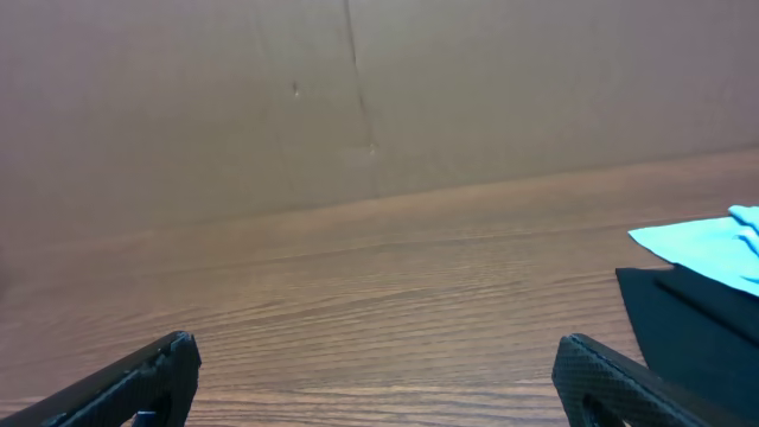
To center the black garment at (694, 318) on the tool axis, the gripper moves 10 inches to the right and 5 inches down.
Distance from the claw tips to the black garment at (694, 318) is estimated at 13 inches.
